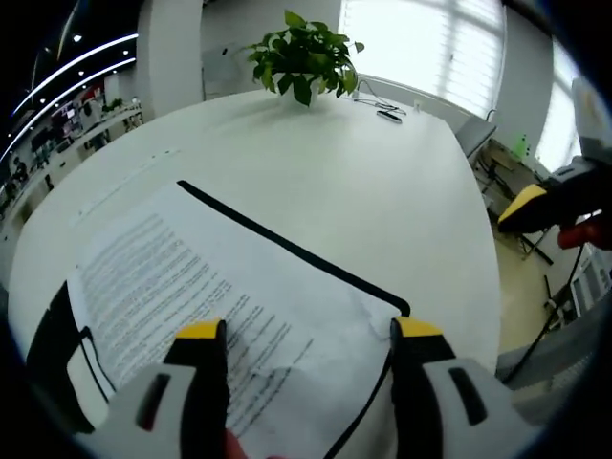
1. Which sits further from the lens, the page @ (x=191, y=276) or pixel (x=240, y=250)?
pixel (x=240, y=250)
